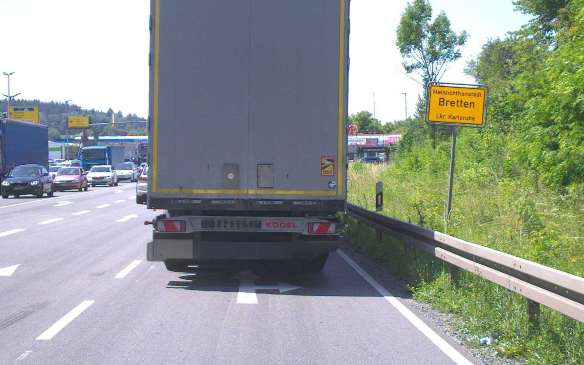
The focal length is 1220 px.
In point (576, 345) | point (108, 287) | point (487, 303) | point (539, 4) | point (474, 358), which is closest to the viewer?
point (576, 345)

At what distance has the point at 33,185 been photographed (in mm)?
55816

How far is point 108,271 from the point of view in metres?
17.8

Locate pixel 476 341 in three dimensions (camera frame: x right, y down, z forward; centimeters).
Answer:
(166, 143, 1101)

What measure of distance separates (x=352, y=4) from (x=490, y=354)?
20.1ft

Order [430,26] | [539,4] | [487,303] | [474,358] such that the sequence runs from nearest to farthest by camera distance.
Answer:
[474,358], [487,303], [539,4], [430,26]

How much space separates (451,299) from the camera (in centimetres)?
1408

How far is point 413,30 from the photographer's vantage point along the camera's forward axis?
2368 inches

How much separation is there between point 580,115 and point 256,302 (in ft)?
33.4

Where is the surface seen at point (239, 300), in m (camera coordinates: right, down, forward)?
(-0.64, 1.41, 14.75)

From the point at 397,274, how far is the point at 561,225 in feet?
11.9

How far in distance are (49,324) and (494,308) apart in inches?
168

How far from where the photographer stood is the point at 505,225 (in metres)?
23.6

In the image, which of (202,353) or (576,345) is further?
(202,353)

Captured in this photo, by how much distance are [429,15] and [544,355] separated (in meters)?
51.5

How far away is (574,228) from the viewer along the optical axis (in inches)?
808

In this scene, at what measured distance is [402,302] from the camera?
1446 centimetres

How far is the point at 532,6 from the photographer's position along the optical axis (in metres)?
60.3

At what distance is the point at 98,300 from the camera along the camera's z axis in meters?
14.0

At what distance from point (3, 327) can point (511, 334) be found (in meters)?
4.74

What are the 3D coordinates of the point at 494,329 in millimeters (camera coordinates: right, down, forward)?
(1846, 1334, 11137)

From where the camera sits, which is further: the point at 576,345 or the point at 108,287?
the point at 108,287
